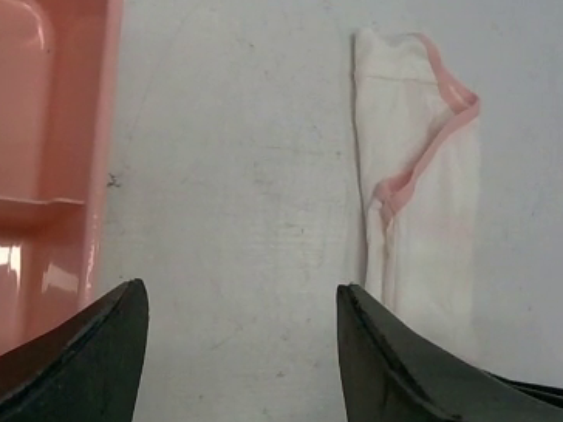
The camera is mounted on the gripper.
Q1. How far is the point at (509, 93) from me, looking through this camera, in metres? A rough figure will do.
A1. About 0.45 m from the camera.

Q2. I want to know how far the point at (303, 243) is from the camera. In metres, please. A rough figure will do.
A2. The camera is 0.34 m from the point at (303, 243).

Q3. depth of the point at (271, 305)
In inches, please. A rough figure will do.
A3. About 13 in.

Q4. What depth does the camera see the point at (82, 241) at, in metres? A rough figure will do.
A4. I'd say 0.20 m.

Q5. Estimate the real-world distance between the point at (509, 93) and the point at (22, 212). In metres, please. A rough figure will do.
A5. 0.36 m

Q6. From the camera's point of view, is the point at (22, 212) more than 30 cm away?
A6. no

